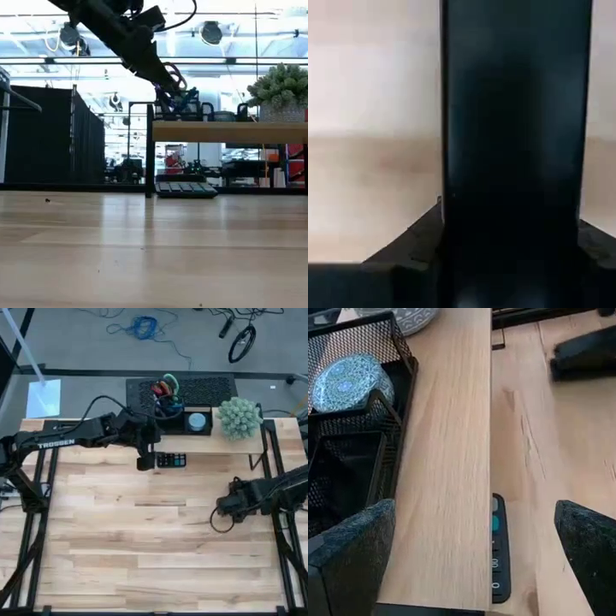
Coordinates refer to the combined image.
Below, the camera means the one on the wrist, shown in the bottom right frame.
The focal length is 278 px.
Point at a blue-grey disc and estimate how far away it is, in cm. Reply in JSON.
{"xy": [352, 384], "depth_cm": 20.9}
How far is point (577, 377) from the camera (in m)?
0.391
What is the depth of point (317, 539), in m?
0.071
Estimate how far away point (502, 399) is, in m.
0.407
